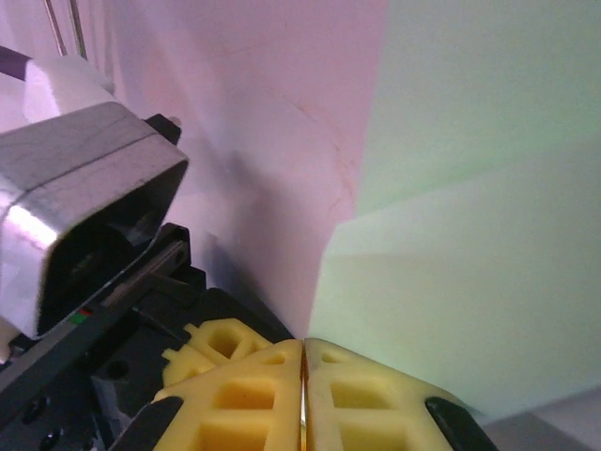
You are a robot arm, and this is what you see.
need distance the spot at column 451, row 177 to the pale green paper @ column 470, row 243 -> The estimated distance from the pale green paper @ column 470, row 243 to the spot at column 451, row 177 is 1.4 centimetres.
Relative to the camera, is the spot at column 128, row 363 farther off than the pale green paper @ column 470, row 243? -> Yep.
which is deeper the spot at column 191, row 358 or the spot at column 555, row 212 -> Comparing the spot at column 555, row 212 and the spot at column 191, row 358, the more distant object is the spot at column 191, row 358.
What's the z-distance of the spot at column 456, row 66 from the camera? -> Looking through the camera, the spot at column 456, row 66 is about 6.6 centimetres away.
